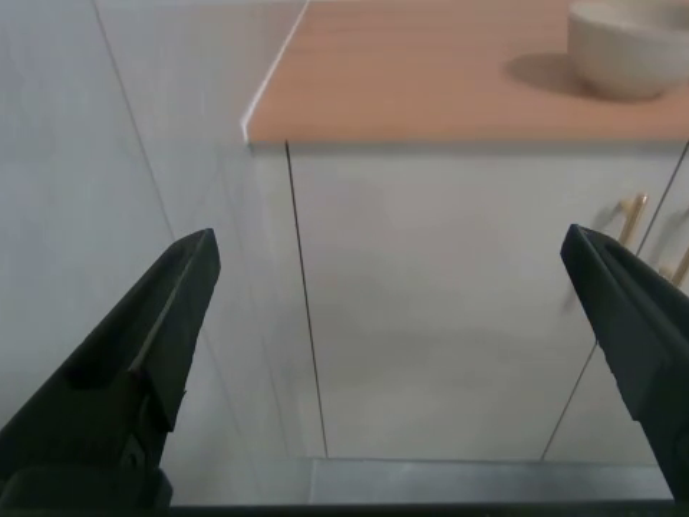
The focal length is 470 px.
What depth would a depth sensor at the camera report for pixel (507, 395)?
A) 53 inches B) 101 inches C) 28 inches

C) 28 inches

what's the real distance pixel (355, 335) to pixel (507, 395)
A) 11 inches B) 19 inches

A) 11 inches

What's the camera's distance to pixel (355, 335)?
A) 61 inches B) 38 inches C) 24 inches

C) 24 inches

